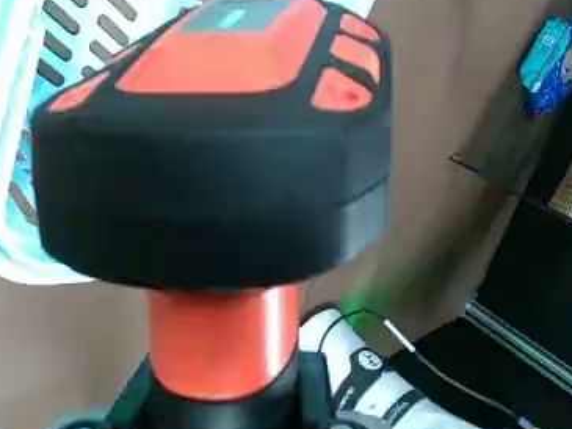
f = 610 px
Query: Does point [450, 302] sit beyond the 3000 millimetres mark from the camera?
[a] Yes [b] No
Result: [b]
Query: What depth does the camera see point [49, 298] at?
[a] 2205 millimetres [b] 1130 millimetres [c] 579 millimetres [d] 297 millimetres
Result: [c]
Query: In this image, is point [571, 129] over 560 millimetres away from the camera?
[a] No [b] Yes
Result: [b]
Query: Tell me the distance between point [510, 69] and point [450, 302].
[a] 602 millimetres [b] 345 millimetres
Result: [a]
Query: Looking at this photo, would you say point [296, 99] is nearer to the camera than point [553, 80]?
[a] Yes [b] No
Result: [a]
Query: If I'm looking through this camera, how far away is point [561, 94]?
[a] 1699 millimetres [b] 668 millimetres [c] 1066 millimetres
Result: [c]
